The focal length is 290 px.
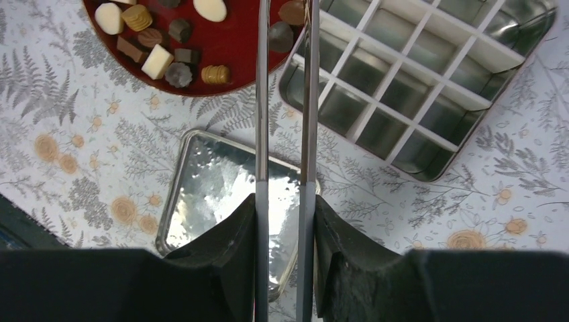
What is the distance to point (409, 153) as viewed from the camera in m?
0.321

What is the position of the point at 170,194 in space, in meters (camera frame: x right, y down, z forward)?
(-0.155, 0.040, 0.385)

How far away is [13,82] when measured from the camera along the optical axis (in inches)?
15.95

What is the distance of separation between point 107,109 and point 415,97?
0.385 meters

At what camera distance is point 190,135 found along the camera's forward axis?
36.6cm

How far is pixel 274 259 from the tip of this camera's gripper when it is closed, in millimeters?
246

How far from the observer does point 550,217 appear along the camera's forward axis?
0.306m

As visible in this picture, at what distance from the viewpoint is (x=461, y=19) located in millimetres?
291

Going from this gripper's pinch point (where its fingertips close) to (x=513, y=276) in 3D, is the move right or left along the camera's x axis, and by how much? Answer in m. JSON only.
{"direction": "right", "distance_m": 0.026}

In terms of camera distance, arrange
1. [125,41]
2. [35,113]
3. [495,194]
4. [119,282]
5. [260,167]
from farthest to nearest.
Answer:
[35,113]
[125,41]
[495,194]
[260,167]
[119,282]

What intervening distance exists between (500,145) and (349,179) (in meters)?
0.162

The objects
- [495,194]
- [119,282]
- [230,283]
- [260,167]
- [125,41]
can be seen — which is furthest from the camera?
[125,41]

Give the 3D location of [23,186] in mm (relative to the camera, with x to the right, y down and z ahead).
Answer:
(-397, 34, 433)

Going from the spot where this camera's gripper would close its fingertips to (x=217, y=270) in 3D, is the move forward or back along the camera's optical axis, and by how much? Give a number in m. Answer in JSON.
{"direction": "back", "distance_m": 0.096}

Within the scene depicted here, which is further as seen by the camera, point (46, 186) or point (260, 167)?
point (46, 186)

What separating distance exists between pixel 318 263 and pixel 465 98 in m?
0.243

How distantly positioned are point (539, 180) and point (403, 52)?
0.204 metres

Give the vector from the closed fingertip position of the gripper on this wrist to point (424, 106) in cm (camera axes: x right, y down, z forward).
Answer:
(12.8, -7.1, 11.8)

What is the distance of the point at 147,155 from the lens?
1.262 feet

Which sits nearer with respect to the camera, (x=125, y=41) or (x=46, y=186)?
(x=125, y=41)

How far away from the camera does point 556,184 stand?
300mm

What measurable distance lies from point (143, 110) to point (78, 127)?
10.7 centimetres

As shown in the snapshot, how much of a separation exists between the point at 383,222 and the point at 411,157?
8.2 centimetres

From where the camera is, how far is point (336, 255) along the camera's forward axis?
72 millimetres

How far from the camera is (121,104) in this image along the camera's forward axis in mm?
379

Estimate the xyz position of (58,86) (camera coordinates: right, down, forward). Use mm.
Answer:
(-313, -106, 393)

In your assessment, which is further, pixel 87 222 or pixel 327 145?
pixel 87 222
